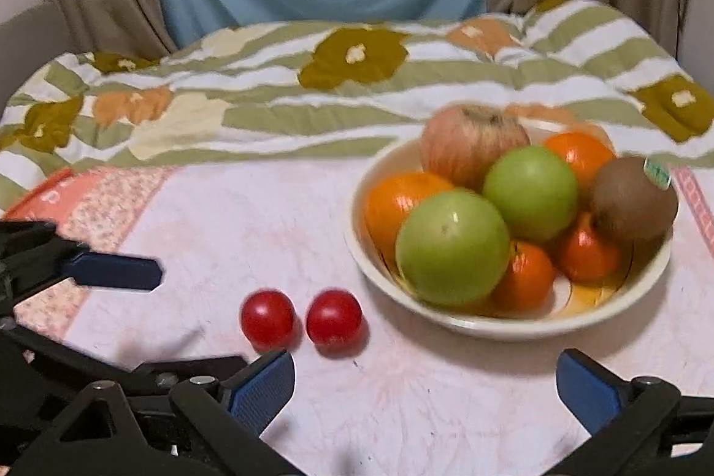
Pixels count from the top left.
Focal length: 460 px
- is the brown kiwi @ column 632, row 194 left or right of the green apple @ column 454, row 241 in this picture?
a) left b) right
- b)
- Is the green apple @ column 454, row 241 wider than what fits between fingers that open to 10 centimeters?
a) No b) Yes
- a)
